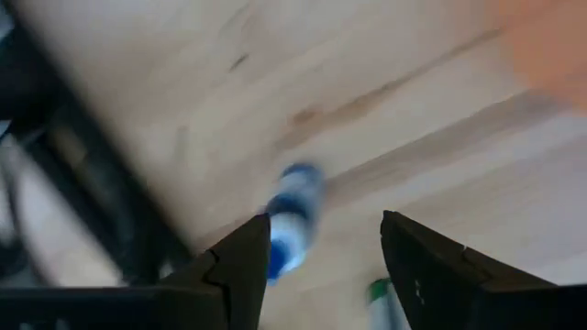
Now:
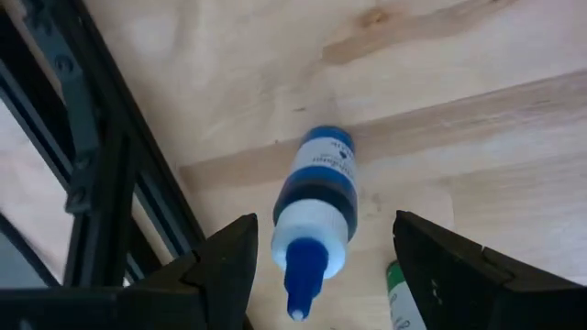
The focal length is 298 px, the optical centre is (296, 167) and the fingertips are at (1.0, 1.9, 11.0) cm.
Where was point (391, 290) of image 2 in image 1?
[369, 305]
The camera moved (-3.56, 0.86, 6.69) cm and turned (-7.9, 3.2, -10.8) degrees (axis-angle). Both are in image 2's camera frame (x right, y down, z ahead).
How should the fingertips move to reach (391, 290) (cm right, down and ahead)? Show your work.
Same point in image 1: (369, 305)
Lens distortion: small
With the camera's turn undone = (369, 305) rotated by (7.9, -3.2, 10.8) degrees = (327, 266)
Disparity in x = 327 - 391 = -64 px
Pixels from centre = 327 - 296 = 31 px
Depth = (focal length * move right - pixels from centre * move ahead) / disparity = (298 * (-3.56) - 31 * 6.69) / (-64) = (-1060.88 - 207.39) / (-64) = -1268.27 / (-64) = 19.8 cm
Right of the camera = (x - centre x) * depth / focal length = (391 - 296) * 19.8 / 298 = 6.3 cm
Down from the camera = (y - centre y) * depth / focal length = (290 - 167) * 19.8 / 298 = 8.2 cm
From the fingertips = (right, down, depth) - fingertips = (6.3, 8.2, 19.8) - (1.0, 1.9, 11.0) = (5.3, 6.3, 8.8) cm
Would the fingertips close on that exact spot? no
